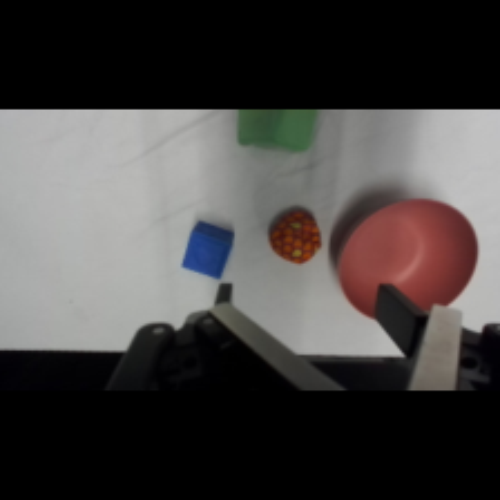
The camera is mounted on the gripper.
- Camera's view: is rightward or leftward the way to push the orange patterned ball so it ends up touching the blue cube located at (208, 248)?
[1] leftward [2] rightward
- [1] leftward
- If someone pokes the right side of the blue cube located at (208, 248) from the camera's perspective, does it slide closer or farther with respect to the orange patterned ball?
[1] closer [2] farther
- [2] farther
